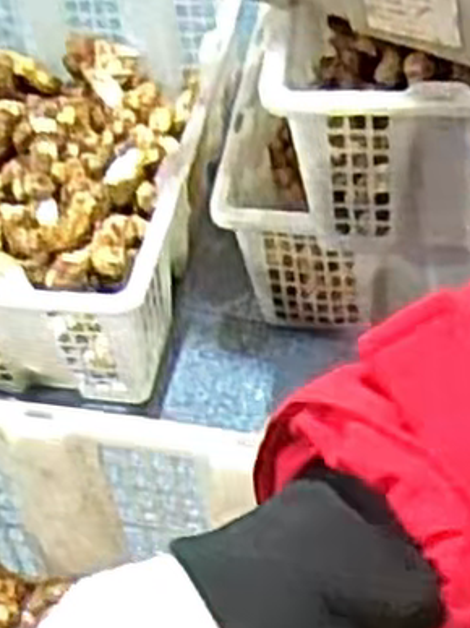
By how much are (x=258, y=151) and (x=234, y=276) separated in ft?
0.427

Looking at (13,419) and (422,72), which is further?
(422,72)

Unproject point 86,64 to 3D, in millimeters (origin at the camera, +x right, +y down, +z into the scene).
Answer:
(-152, -253, 1228)

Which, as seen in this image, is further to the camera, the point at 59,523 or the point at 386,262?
the point at 386,262

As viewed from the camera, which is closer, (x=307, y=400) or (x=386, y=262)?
(x=307, y=400)

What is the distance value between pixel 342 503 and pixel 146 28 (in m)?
1.003

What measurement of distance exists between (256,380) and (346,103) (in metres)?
0.331

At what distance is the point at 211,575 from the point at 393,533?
5.0cm

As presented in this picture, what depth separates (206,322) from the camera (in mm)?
1057

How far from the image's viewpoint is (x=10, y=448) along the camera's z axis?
1.995 feet

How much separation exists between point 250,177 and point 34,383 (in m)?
0.264

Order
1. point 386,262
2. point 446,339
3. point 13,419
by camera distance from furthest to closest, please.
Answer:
point 386,262 → point 13,419 → point 446,339

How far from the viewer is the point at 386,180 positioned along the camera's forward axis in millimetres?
823

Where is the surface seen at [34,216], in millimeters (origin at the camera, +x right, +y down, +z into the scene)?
(-183, -87, 1076)

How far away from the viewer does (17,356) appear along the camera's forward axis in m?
1.008

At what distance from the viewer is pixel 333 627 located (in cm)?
30.3

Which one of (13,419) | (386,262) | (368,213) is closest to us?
(13,419)

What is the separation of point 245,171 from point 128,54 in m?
0.300

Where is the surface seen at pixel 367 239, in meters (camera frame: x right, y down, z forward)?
(0.097, -0.054, 0.868)

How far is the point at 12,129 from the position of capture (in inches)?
45.27

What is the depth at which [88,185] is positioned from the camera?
1087mm

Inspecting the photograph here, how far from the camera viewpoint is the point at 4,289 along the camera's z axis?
0.893 metres

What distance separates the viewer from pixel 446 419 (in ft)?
1.036
